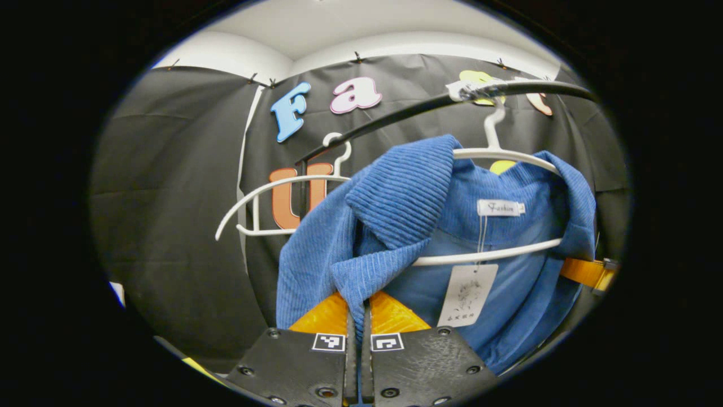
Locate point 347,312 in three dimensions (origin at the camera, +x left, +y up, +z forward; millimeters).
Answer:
(8, -75, 96)

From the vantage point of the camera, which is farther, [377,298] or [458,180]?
[458,180]

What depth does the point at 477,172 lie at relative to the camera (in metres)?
0.141

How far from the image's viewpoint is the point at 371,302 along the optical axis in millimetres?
107

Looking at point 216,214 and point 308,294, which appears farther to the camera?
point 216,214

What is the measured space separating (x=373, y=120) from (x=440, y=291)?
0.223 meters

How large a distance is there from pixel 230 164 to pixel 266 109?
0.359 metres

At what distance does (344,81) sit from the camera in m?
0.582

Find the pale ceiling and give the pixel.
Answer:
(349, 29)

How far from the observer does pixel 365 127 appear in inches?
8.48

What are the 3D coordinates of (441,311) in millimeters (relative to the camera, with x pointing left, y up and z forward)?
(-75, -109, 128)

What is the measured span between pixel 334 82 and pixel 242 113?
1.521ft

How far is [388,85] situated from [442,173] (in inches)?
25.91

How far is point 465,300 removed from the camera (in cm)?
12.3

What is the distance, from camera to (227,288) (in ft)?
1.678

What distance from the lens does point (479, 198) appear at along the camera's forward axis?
13.1 centimetres

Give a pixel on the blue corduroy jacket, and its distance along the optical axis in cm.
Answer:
(395, 215), 10.2 cm

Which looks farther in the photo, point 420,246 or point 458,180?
point 458,180

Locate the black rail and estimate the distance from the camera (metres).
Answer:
(430, 104), 0.143 metres

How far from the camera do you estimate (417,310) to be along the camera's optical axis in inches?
5.17
